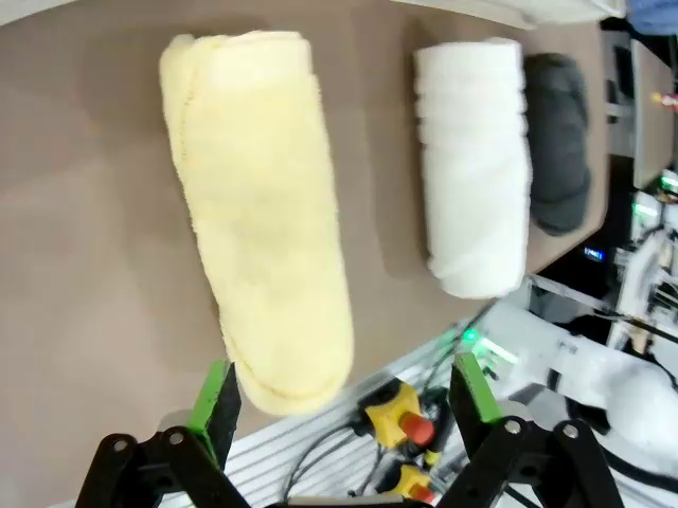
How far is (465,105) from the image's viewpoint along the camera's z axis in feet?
0.822

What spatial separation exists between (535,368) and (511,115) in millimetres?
508

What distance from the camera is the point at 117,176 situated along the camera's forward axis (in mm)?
189

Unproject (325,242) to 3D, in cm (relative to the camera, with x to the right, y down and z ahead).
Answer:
(-0.7, -0.9, 19.7)

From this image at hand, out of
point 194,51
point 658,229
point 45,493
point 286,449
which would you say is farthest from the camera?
point 658,229

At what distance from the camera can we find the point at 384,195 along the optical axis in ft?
0.985

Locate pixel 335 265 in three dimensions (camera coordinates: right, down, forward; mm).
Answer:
(-2, 3, 205)

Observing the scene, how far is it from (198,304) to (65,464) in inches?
6.46

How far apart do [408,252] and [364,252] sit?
0.159ft

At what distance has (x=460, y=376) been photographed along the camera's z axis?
12.3cm

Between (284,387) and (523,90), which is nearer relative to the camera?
(284,387)

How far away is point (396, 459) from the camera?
65.6 cm

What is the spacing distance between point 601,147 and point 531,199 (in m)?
0.344

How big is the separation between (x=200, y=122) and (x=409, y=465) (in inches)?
27.78

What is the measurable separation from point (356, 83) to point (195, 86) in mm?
146

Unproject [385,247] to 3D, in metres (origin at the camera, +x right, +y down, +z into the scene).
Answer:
(0.038, -0.011, 0.314)

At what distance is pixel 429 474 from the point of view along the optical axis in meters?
0.666

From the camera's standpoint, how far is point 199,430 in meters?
0.100

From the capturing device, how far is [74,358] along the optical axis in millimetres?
195

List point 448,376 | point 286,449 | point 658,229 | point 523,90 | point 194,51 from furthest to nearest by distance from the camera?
point 658,229, point 448,376, point 286,449, point 523,90, point 194,51

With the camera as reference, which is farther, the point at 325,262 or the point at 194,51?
the point at 325,262

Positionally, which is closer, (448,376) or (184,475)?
(184,475)

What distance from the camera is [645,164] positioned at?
1198 mm
